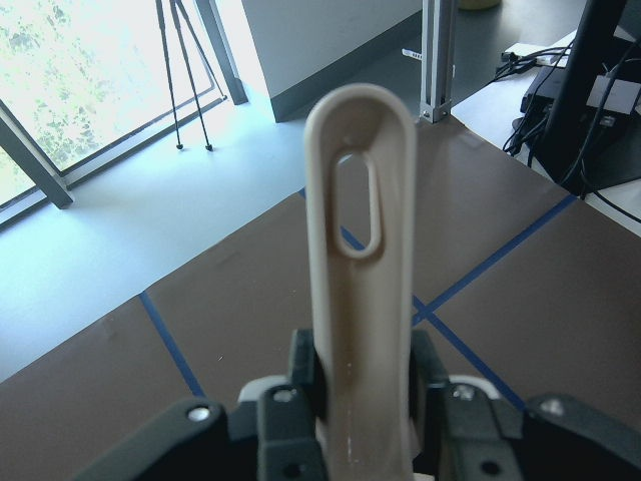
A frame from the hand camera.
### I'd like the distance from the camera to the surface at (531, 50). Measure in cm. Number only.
78.5

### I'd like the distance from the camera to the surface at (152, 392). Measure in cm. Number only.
48.3

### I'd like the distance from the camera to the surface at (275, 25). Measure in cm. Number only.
171.4

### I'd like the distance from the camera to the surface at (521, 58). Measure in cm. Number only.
76.7

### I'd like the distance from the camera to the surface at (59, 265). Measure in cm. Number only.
180.1

